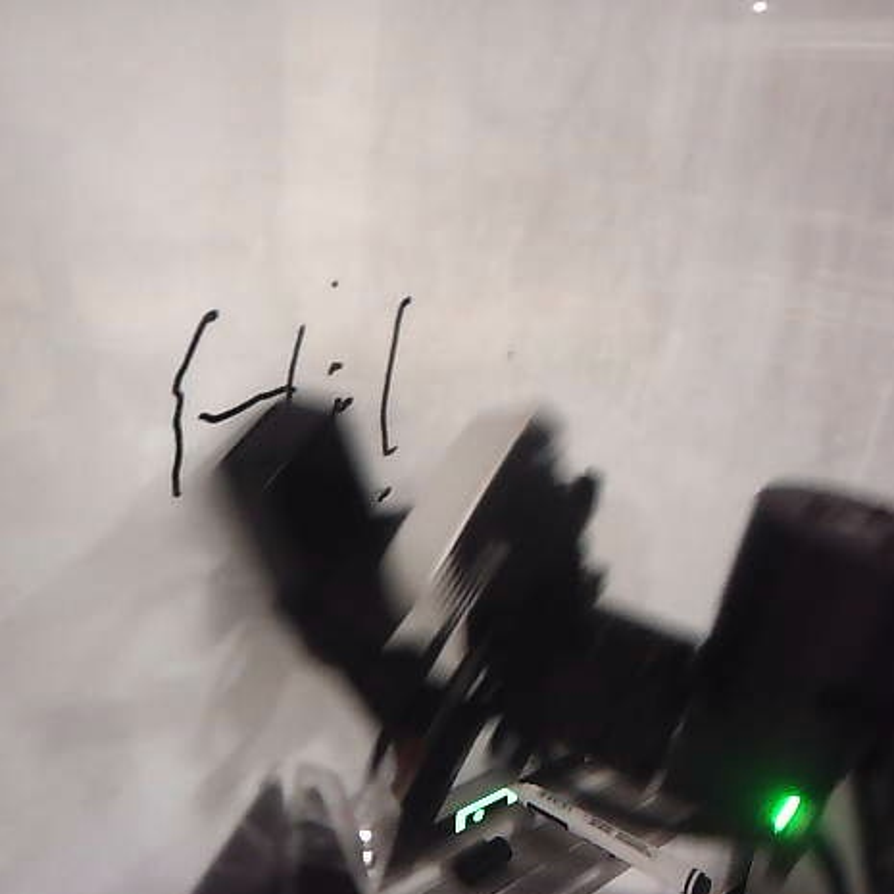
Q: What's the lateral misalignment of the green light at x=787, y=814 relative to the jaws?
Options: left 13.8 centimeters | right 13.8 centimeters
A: right 13.8 centimeters
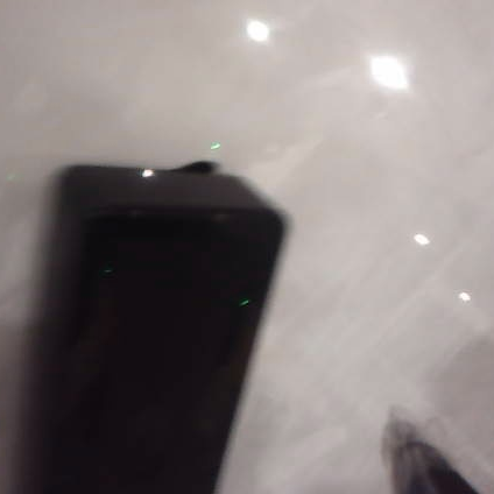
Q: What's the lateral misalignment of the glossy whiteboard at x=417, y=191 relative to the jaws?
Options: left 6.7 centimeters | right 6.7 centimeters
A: right 6.7 centimeters
